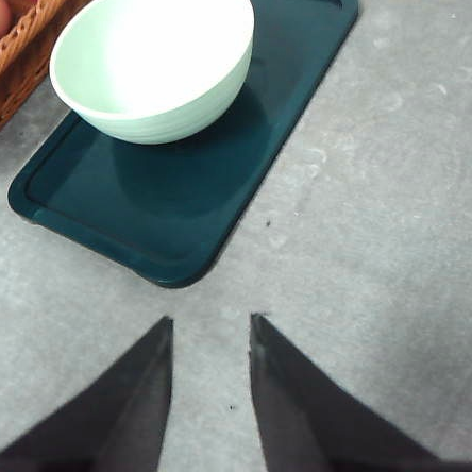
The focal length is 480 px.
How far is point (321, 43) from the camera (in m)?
0.349
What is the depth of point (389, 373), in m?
0.235
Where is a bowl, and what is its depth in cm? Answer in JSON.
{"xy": [150, 62], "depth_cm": 35.5}
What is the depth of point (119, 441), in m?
0.073
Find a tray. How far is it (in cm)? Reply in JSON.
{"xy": [156, 208], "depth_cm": 30.9}
